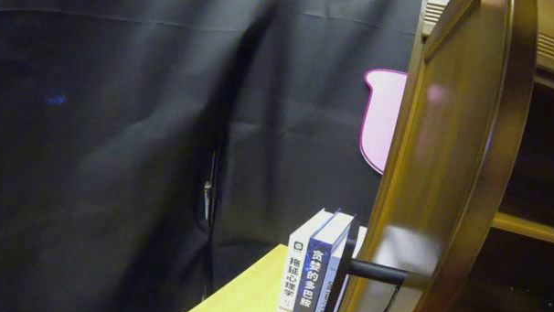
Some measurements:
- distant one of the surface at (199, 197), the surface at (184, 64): the surface at (199, 197)
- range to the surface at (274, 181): 75 centimeters
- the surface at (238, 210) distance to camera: 74 centimeters
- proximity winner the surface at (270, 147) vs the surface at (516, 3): the surface at (516, 3)
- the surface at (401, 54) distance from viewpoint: 65 centimeters
